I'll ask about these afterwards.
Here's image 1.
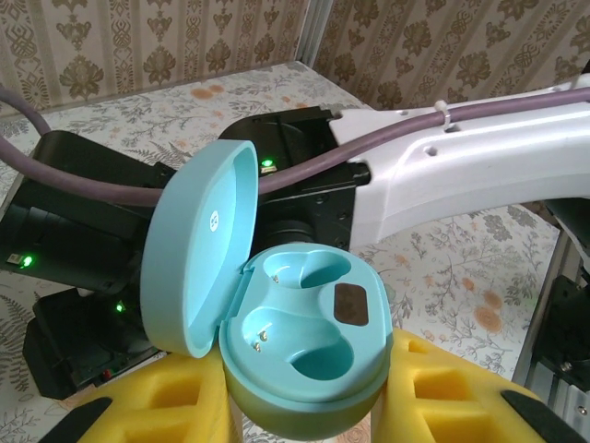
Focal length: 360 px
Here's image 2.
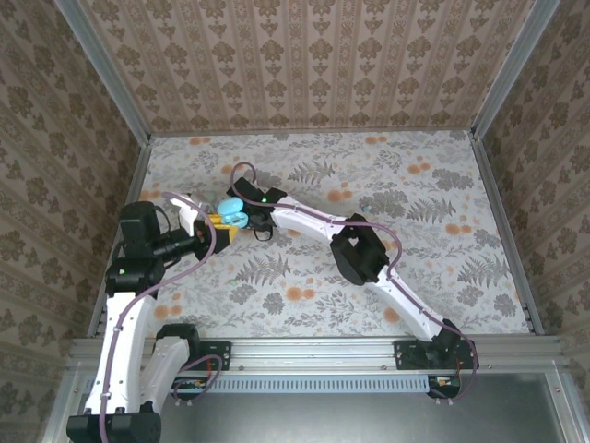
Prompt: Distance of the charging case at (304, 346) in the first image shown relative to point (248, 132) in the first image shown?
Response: Best guess: 0.131 m.

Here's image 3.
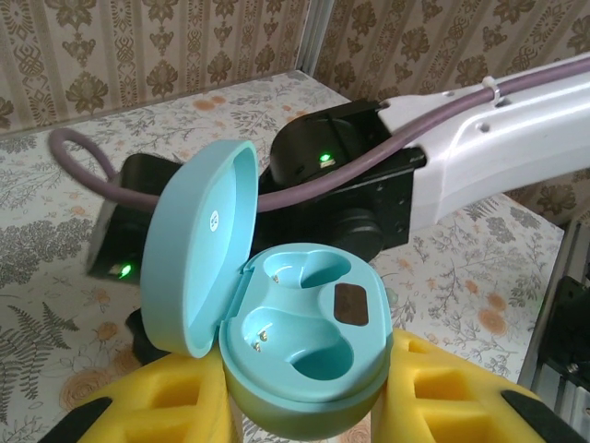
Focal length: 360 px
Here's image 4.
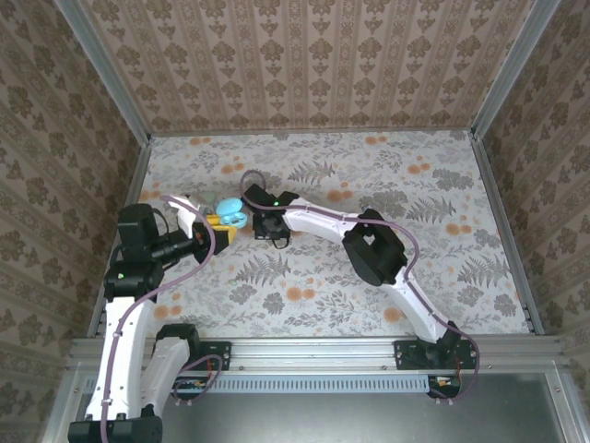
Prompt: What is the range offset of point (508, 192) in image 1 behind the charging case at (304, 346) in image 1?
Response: Around 0.122 m deeper.

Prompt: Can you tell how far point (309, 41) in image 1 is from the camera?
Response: About 0.917 m from the camera.

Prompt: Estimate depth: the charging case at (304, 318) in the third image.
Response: 0.084 m from the camera.

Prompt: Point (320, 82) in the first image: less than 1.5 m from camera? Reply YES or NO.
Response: YES.

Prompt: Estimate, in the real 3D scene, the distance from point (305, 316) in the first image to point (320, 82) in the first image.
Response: The distance is about 0.852 m.

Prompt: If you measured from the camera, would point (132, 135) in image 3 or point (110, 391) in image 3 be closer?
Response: That's point (110, 391) in image 3.

